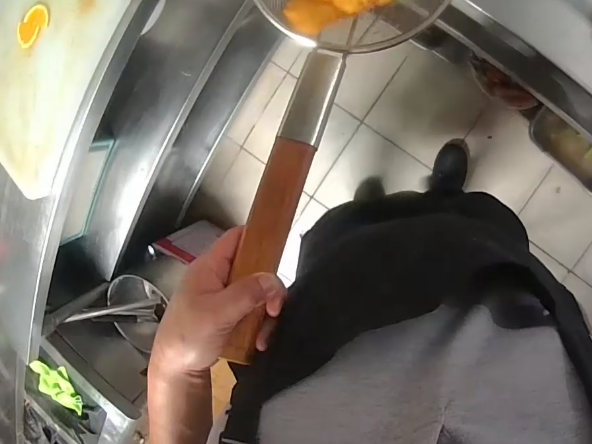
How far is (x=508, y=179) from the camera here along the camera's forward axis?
3.841 feet

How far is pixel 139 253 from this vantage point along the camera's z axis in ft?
3.655

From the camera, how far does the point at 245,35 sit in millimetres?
1150

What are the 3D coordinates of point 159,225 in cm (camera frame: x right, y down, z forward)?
(-43.2, 1.7, 123.1)

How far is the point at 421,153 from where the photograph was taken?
1226 mm

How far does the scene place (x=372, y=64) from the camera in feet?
3.905

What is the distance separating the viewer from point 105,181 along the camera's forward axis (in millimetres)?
989

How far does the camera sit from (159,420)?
32.3 cm

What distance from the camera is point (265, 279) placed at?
0.321 m

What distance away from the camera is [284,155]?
0.349 m

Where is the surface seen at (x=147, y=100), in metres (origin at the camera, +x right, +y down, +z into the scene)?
(-0.379, -0.286, 0.934)
